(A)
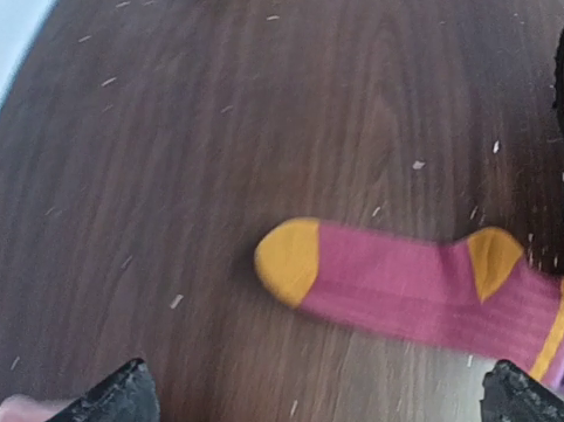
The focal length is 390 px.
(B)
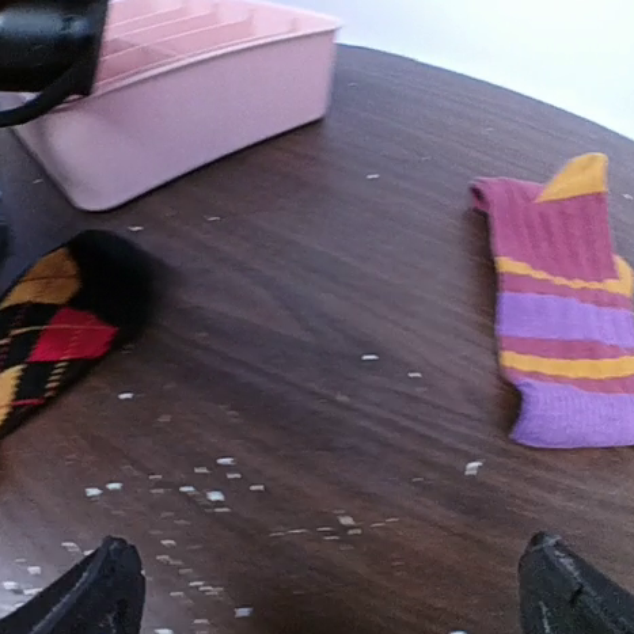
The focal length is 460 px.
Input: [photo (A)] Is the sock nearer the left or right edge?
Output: right
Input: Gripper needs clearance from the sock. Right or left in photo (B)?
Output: left
